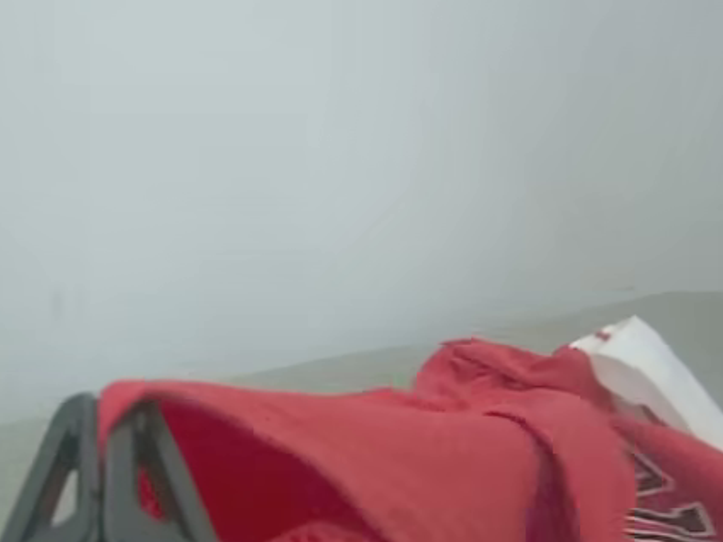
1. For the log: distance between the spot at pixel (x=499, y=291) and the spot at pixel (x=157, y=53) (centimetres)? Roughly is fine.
Approximately 36cm.
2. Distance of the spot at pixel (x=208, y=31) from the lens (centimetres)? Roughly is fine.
Approximately 53cm.
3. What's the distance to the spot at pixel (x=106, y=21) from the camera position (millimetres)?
Approximately 487mm.
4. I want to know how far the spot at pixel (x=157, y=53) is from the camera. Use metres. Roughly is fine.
Approximately 0.51m.
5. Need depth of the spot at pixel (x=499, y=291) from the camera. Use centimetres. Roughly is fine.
Approximately 75cm.
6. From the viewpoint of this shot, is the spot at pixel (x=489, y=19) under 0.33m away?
No.
